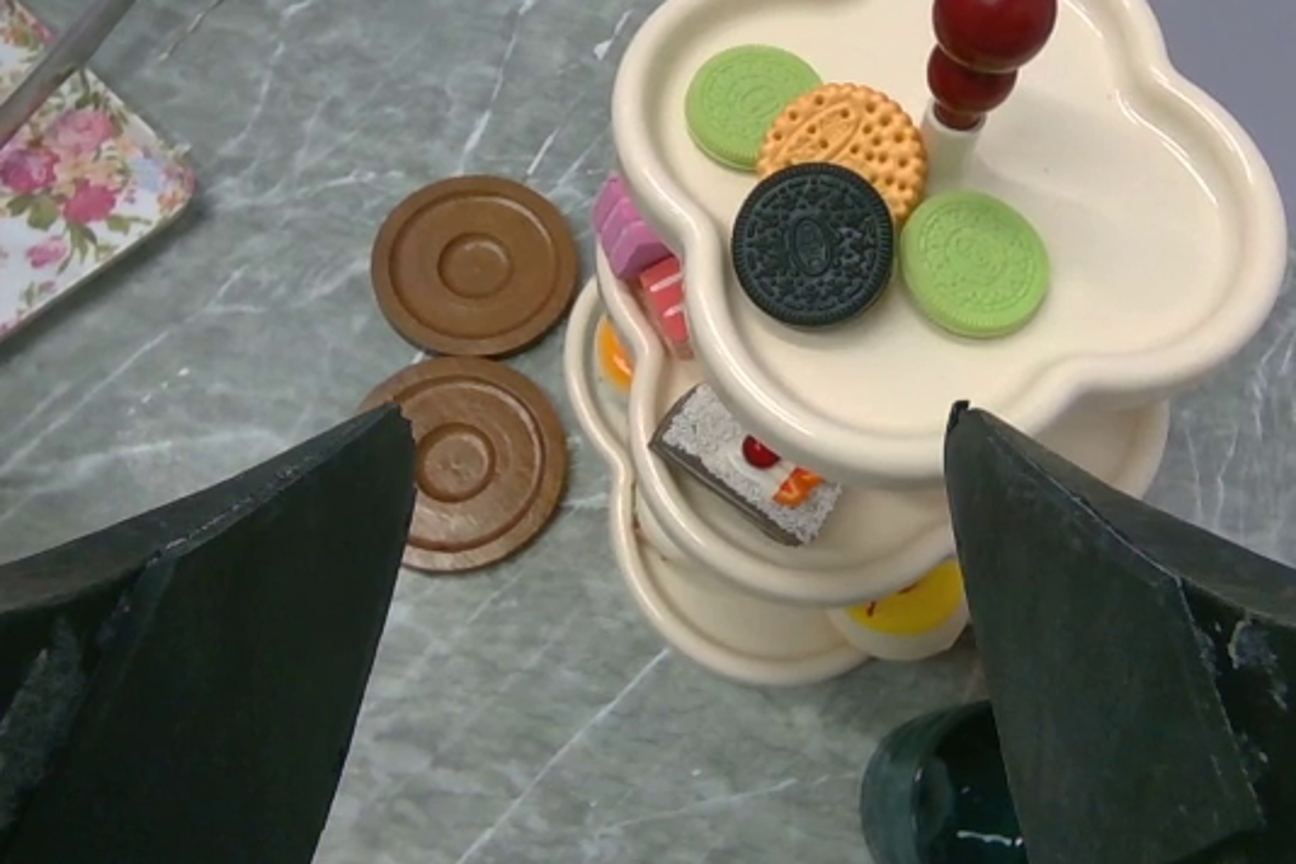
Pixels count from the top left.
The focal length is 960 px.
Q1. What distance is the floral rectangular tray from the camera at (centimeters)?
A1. 51.0

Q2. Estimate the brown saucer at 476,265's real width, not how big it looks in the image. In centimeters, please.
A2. 10.8

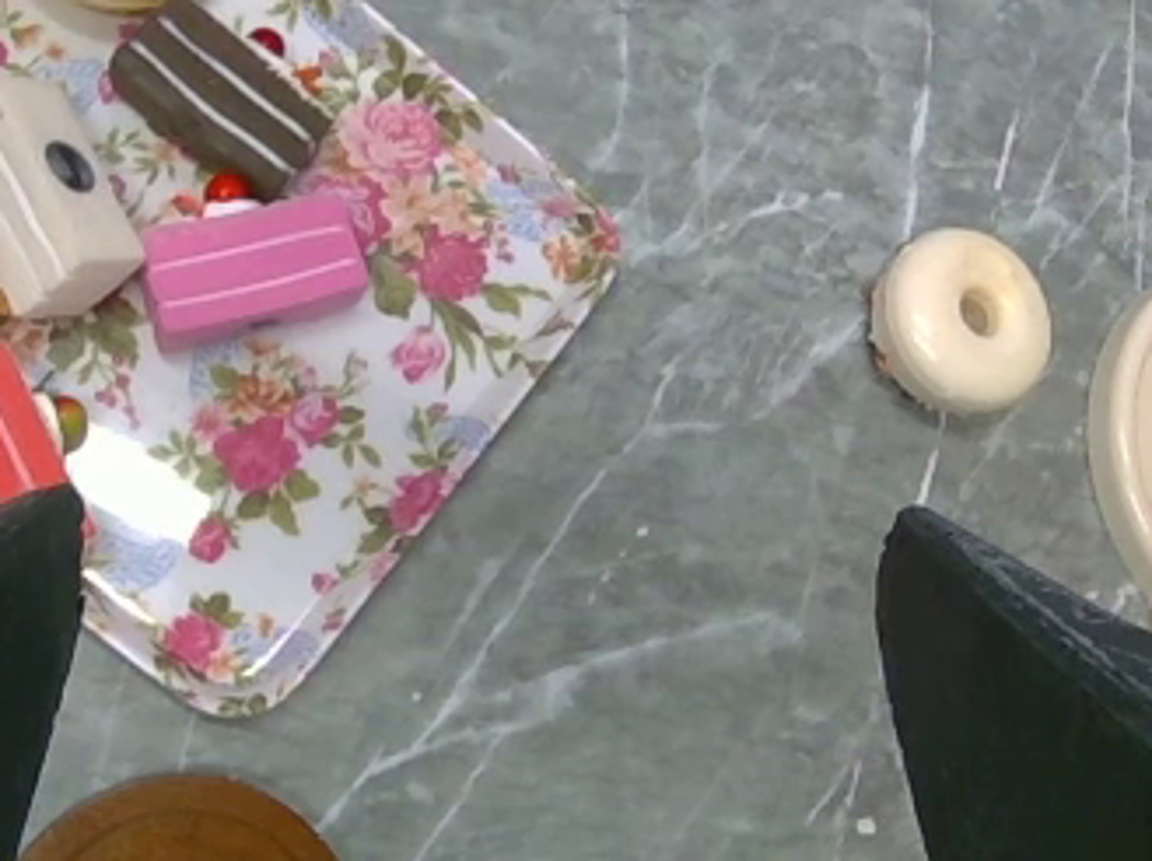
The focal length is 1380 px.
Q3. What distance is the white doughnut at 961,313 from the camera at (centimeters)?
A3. 49.3

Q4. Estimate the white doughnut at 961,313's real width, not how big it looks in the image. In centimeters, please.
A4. 6.7

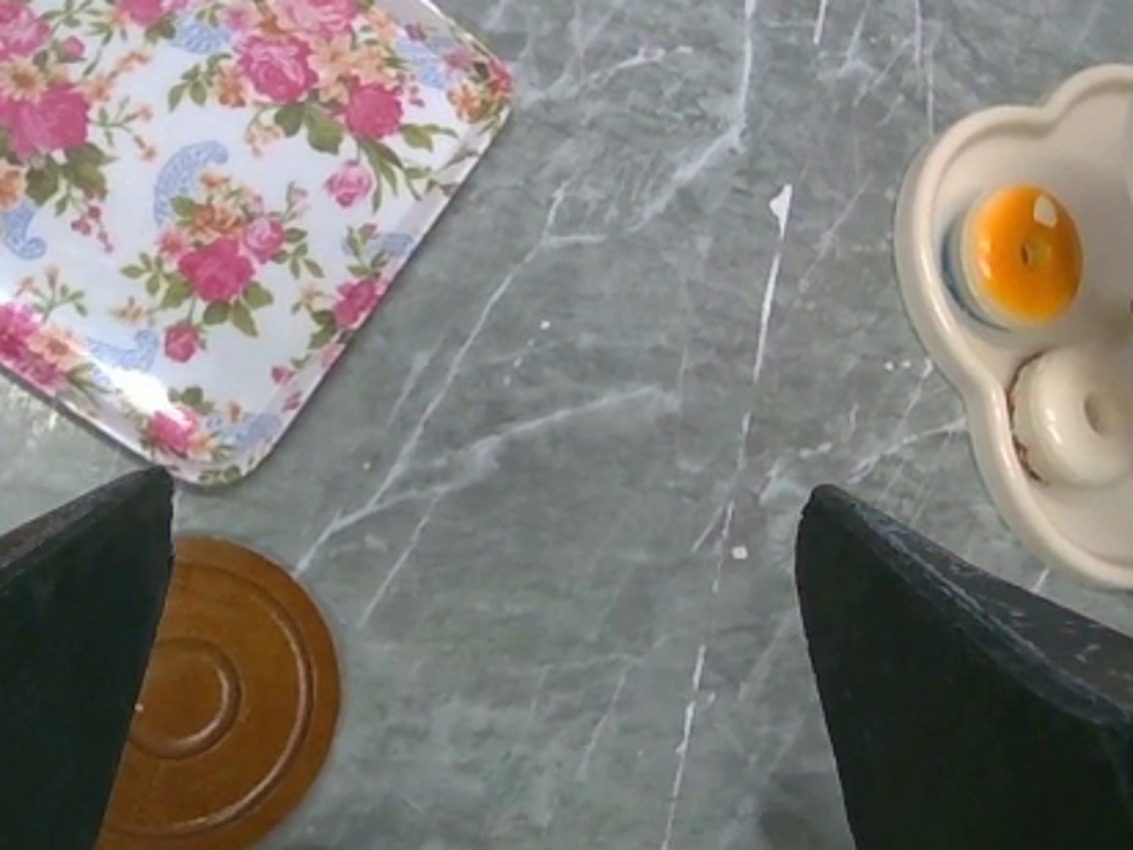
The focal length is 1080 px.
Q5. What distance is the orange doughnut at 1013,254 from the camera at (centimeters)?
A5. 49.9

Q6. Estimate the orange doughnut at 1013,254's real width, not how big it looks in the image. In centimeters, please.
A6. 6.8

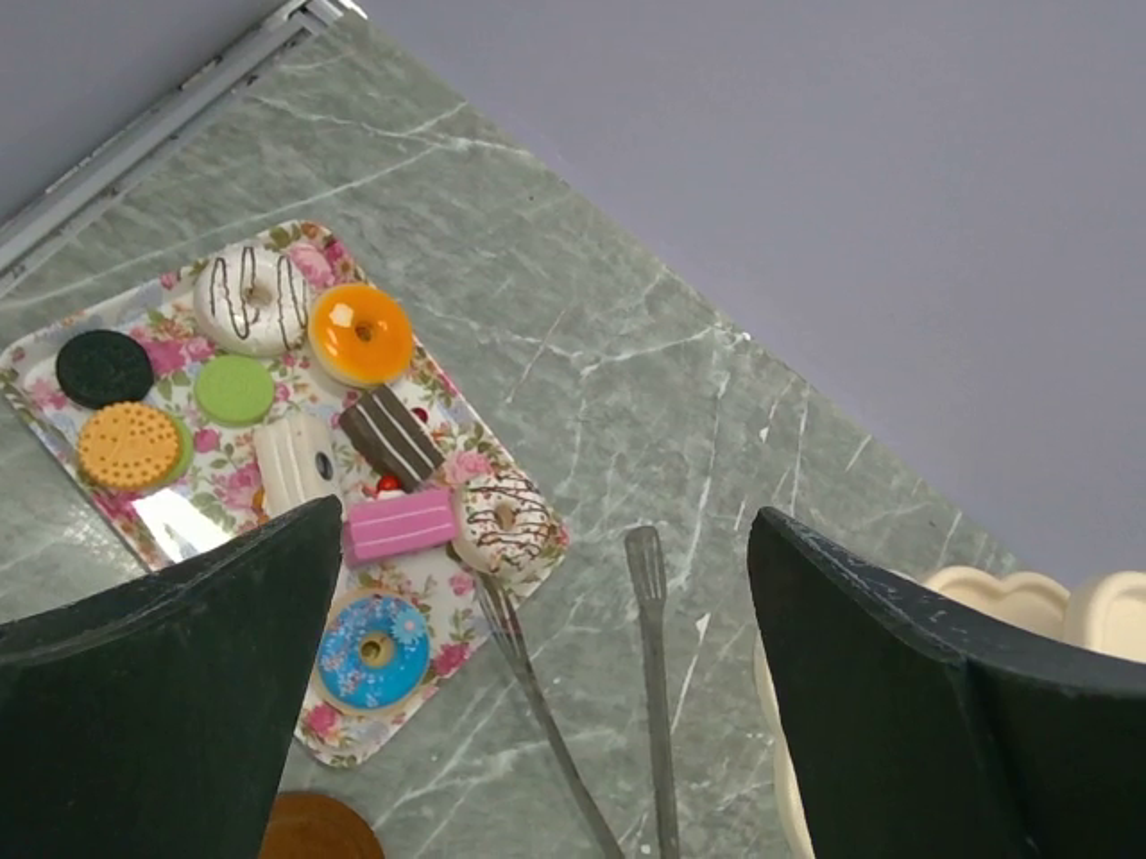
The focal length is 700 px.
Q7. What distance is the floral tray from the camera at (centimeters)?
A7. 39.2

